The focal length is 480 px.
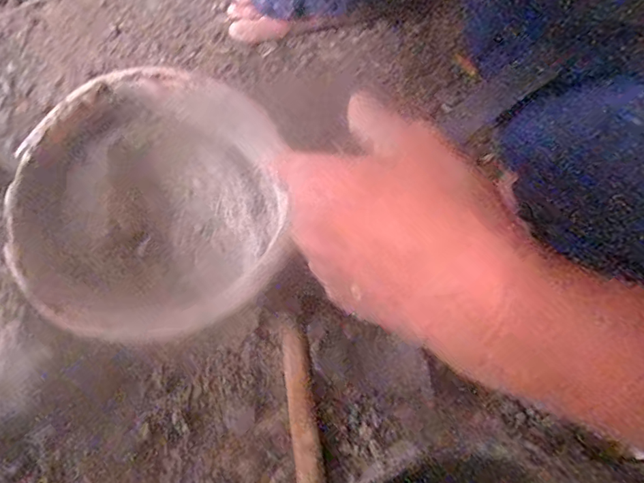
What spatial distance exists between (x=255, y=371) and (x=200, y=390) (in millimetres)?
64

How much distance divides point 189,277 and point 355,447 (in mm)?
256

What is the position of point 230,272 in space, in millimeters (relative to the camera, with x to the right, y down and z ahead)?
(-94, 31, 468)

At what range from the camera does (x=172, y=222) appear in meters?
0.470

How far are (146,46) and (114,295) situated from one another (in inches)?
12.86

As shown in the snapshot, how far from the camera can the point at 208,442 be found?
502 millimetres

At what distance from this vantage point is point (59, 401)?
0.466 m

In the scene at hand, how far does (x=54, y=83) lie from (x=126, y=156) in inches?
8.25

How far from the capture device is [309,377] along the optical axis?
20.58 inches

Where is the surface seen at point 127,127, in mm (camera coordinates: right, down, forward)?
(-189, -110, 432)

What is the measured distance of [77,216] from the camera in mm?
422

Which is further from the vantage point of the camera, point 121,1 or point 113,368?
point 121,1

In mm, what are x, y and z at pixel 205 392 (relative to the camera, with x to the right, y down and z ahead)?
(-130, 165, 512)

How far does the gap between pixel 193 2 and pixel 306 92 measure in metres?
0.198

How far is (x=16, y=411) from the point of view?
1.470 ft

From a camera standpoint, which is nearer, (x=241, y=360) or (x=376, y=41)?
(x=241, y=360)

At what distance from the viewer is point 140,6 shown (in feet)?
1.906

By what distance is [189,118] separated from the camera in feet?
1.482

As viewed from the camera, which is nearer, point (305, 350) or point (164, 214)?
point (164, 214)

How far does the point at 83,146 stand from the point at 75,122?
24mm

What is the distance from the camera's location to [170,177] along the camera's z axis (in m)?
0.466
